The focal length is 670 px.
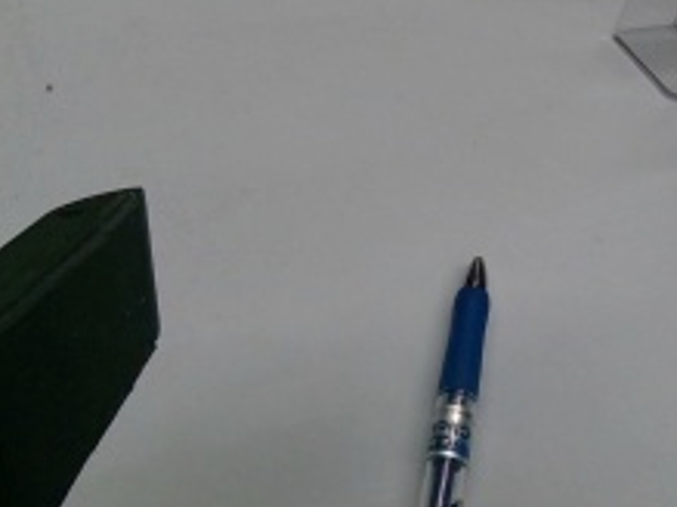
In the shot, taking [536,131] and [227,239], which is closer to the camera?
[227,239]

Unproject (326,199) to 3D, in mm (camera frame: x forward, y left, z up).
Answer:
(253, 4, 21)

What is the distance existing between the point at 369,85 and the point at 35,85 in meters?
0.138

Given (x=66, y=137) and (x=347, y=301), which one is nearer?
(x=347, y=301)

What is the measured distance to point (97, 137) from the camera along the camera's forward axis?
0.871 ft

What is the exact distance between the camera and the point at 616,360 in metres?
0.215

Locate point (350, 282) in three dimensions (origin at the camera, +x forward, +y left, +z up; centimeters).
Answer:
(22.9, -0.5, -1.0)

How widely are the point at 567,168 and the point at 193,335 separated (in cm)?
16.3

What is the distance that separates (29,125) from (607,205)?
0.228 m

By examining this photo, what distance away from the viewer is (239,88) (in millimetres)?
290

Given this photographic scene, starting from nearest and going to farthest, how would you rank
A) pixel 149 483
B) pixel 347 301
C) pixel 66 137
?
pixel 149 483 → pixel 347 301 → pixel 66 137

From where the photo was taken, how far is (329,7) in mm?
335

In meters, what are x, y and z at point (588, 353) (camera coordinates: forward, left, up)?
(0.217, -0.083, -0.033)

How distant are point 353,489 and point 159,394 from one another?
0.205 feet

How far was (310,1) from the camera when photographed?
1.109 feet

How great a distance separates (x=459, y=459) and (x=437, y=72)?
0.187 meters

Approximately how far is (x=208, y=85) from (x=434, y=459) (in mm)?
185

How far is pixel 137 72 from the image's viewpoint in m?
0.292

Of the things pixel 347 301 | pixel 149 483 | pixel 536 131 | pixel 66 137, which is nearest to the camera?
pixel 149 483

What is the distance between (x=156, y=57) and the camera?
0.300m

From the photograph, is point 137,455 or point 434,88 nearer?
point 137,455

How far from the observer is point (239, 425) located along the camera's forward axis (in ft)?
0.646

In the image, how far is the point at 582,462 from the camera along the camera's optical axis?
194 millimetres
